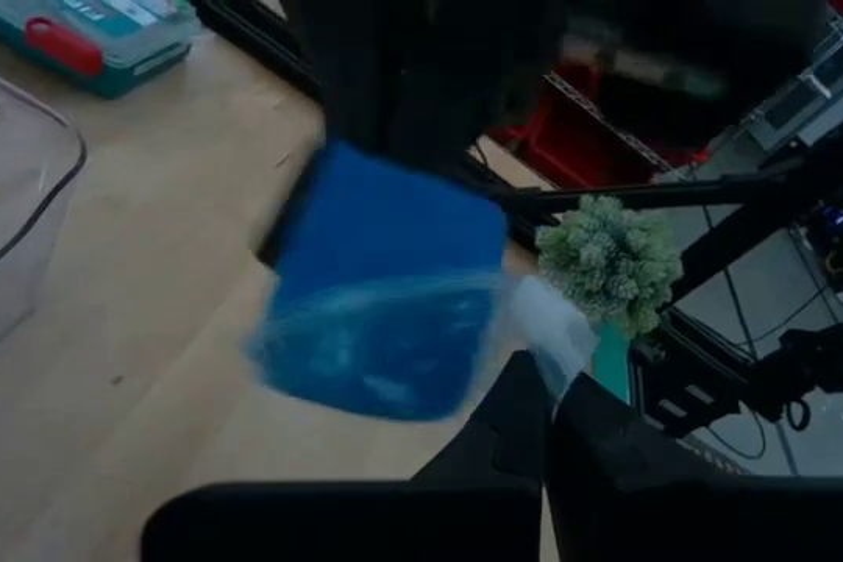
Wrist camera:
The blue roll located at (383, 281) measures 5 centimetres across.
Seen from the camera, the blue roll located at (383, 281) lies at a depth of 11 centimetres.
